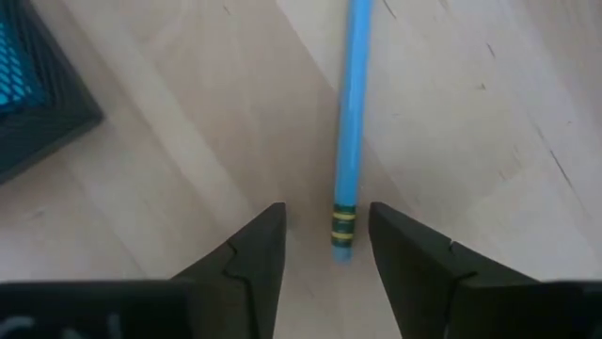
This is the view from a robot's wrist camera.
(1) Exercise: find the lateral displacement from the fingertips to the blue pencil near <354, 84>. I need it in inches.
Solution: 0.2 inches to the right
